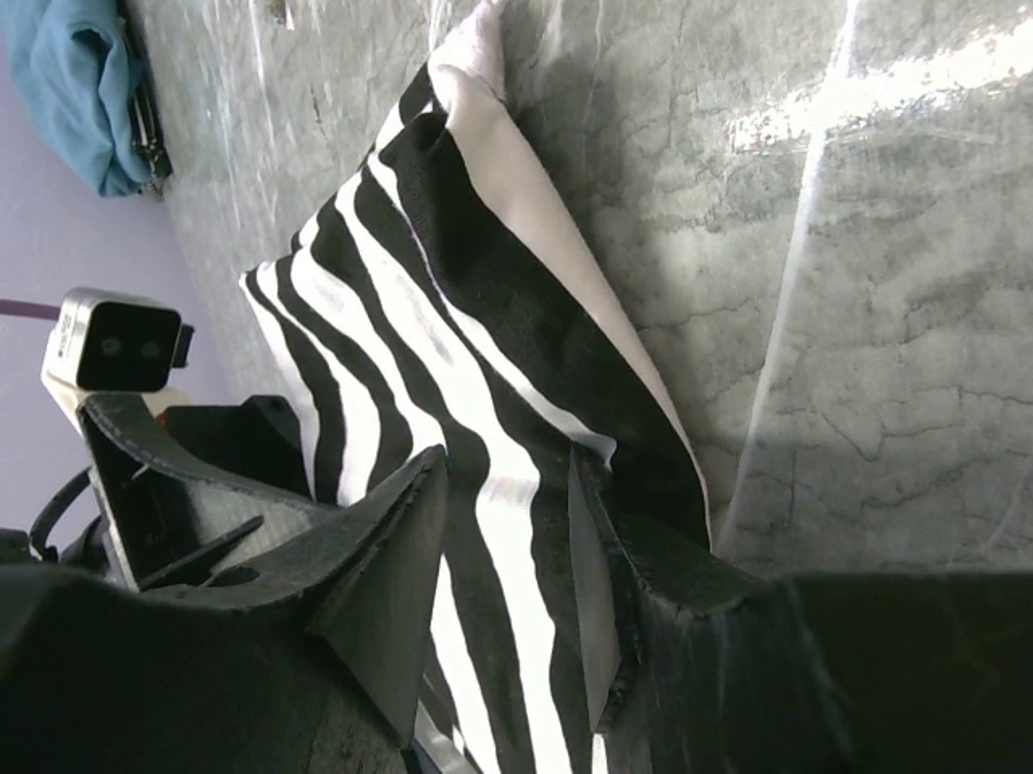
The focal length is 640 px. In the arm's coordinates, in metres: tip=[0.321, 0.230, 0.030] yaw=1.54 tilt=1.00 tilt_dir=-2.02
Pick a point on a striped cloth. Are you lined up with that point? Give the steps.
Striped cloth: pixel (504, 337)
Where the gripper would land, going straight down: (531, 452)
Offset right in the picture ≈ 0.000 m
Offset up in the picture ≈ 0.032 m
Picture right, in the arm's axes = (cos(yaw), sin(yaw)) = (cos(1.54), sin(1.54)) = (0.031, 1.000)
Picture up, in the arm's axes = (-sin(yaw), cos(yaw)) = (-1.000, 0.031)
Move = offset right × picture right + offset up × picture up = 0.000 × (0.031, 1.000) + 0.032 × (-1.000, 0.031) = (-0.032, 0.001) m
Target = tip + move = (0.321, 0.230) + (-0.032, 0.001) = (0.289, 0.231) m
Distance to move = √((-0.032)² + 0.001²) = 0.032 m
Lined up (within 0.02 m)? 0.032 ≥ 0.02, so no
